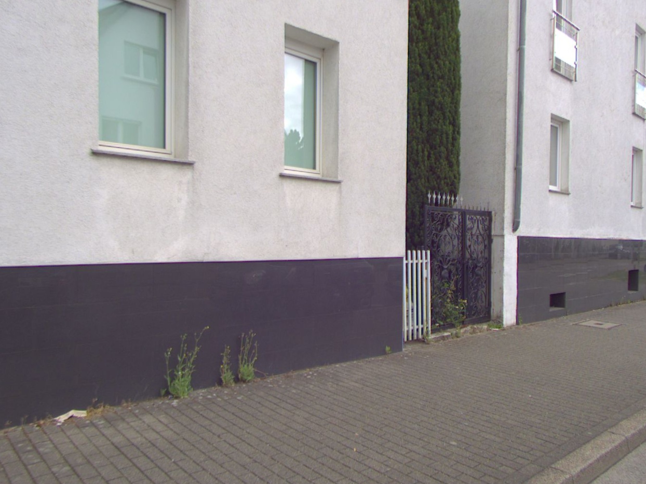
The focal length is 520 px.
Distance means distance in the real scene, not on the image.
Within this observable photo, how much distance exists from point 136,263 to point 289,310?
1.67m

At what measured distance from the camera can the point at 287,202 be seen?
524 cm

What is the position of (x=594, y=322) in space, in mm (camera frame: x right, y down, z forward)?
(4813, 1378, 9211)

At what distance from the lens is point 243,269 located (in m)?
4.87

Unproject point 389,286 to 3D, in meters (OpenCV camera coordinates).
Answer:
(0.81, 0.52, 6.30)

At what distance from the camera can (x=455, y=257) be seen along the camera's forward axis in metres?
7.95

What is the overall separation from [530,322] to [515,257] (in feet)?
3.73

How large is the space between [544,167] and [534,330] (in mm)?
2986

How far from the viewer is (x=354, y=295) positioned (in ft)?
19.4

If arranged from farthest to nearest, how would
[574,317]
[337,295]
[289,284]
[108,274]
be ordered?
1. [574,317]
2. [337,295]
3. [289,284]
4. [108,274]

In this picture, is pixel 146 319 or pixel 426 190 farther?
pixel 426 190

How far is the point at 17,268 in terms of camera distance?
3.58m

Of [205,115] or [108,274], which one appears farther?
[205,115]

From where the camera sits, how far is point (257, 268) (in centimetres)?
497

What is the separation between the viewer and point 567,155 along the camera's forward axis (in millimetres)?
10247

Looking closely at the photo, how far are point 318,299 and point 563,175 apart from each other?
6.98 meters

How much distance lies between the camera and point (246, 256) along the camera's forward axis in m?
4.89

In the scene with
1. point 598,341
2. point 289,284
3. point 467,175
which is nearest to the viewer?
point 289,284

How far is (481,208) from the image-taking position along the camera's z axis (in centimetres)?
856

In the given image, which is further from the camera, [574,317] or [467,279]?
[574,317]

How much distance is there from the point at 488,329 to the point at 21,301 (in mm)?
6510

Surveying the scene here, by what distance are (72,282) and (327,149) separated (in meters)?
3.11

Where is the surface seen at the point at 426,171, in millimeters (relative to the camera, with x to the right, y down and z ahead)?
(1557, -1013, 7784)
